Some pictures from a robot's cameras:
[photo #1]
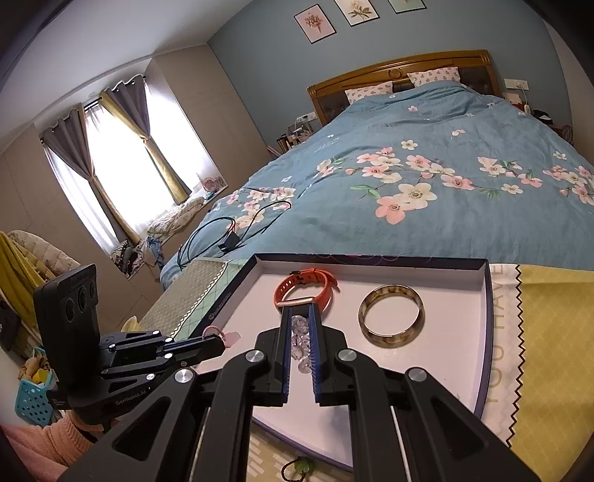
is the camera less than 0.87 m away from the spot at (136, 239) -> Nope
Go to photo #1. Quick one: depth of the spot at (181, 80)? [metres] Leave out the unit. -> 1.72
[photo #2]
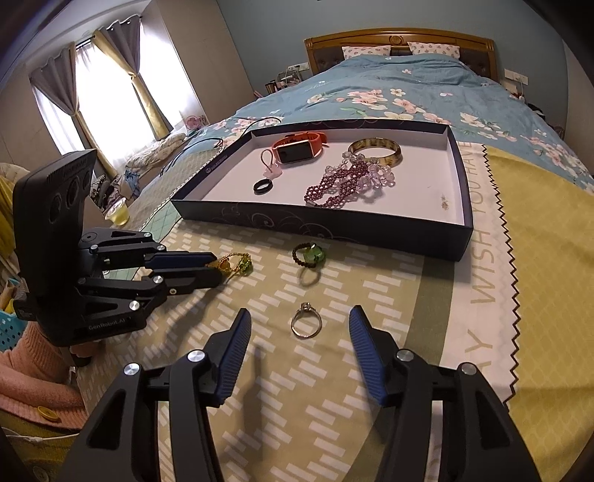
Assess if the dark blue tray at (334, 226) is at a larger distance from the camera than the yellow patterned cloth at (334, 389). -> Yep
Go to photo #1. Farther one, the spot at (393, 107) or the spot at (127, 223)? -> spot at (127, 223)
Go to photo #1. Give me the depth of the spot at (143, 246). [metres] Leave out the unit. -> 1.82
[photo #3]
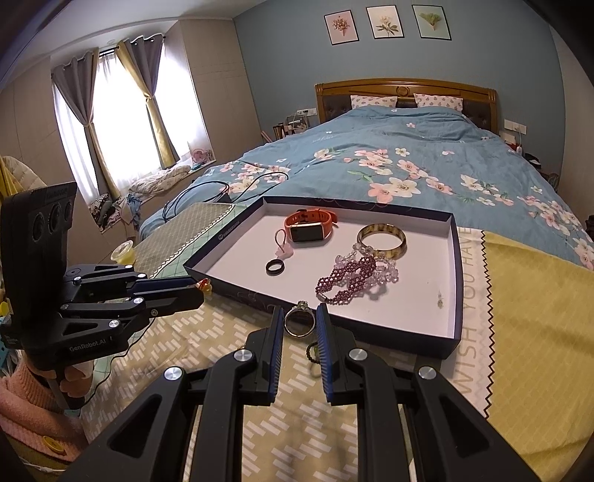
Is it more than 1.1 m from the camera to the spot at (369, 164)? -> Nope
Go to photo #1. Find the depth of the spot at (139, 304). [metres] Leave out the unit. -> 1.69
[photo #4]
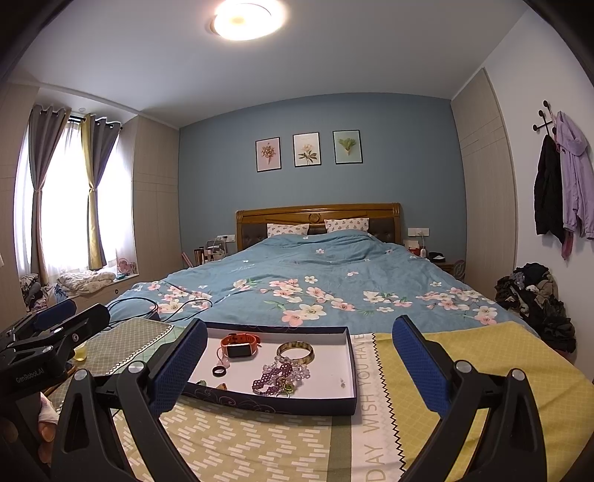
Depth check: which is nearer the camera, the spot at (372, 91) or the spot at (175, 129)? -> spot at (372, 91)
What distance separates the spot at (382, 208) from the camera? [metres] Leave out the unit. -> 2.24
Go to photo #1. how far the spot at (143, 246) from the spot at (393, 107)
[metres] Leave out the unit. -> 2.42
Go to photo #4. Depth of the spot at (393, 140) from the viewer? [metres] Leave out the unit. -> 2.15
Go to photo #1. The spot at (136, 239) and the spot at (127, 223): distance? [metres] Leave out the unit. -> 0.20
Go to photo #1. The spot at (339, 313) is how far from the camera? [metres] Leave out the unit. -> 0.23
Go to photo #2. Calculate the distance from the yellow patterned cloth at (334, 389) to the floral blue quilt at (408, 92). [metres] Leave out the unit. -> 0.97
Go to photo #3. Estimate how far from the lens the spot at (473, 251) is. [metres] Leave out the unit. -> 0.23
